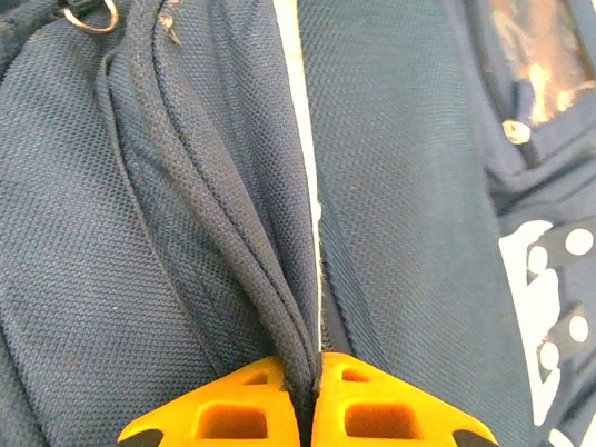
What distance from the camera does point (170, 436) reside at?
0.062 metres

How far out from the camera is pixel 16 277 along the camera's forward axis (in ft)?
0.261

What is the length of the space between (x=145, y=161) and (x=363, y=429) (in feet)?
0.214

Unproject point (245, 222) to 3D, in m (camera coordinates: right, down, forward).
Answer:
(-0.010, 0.000, 0.081)

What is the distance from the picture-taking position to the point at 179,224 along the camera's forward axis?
0.090 metres

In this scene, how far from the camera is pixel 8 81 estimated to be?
0.086m

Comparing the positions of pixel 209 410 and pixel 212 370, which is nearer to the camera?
pixel 209 410

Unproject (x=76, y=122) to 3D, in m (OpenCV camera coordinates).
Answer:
(-0.045, -0.021, 0.090)

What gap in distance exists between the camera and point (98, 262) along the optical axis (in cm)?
8.7

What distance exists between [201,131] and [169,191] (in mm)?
15

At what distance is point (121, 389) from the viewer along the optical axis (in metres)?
0.085

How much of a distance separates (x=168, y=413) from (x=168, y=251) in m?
0.034

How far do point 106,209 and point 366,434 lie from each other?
0.065m

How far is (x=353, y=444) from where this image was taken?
6.0 cm

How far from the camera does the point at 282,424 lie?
6.5 centimetres

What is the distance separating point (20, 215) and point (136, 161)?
0.023 metres

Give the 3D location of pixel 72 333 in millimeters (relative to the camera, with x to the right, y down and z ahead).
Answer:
(-42, 20, 82)

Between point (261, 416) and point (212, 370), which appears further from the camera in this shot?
point (212, 370)

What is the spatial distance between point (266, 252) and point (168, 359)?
0.104 ft

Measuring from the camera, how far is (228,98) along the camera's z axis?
94 millimetres
